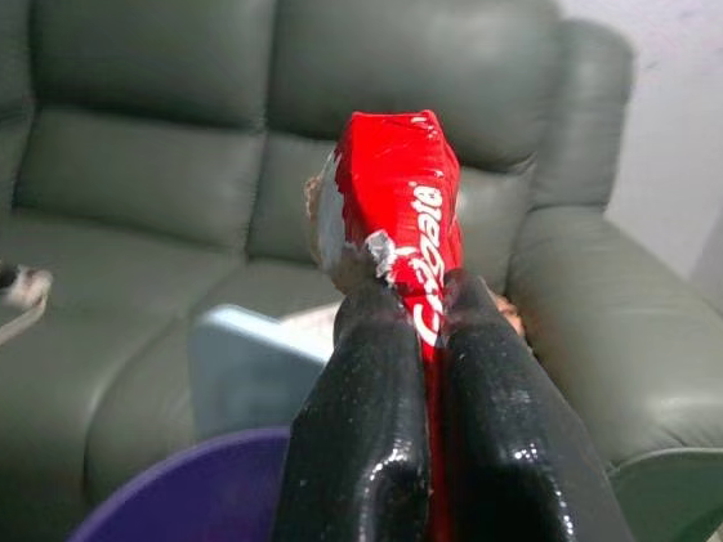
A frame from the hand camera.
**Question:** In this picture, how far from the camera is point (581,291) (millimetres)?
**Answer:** 792

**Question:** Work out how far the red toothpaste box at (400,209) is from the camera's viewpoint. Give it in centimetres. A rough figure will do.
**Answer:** 10

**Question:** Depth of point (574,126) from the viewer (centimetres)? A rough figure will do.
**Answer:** 94

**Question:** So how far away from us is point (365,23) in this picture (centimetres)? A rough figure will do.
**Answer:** 90

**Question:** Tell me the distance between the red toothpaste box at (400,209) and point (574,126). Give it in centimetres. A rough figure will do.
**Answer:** 96

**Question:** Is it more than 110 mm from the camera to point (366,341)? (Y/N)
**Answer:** N

